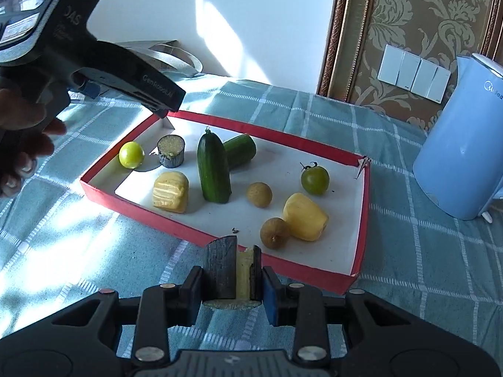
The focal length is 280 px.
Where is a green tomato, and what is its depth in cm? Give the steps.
Pixel: (315, 176)
Endpoints: (301, 175), (329, 182)
Size in pixels = sqrt((329 - 301)^2 + (182 - 175)^2) = 29 px
Physical size: about 3.5 cm
Distance from the camera = focal length * physical size / size in pixels = 280 * 3.5 / 29 = 33.8 cm
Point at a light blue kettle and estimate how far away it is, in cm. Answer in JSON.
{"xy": [462, 166], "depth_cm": 28.4}
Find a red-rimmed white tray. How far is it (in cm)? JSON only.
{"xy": [329, 263], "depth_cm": 26.5}
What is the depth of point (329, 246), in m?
0.28
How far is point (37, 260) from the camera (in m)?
0.25
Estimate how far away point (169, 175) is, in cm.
30.1
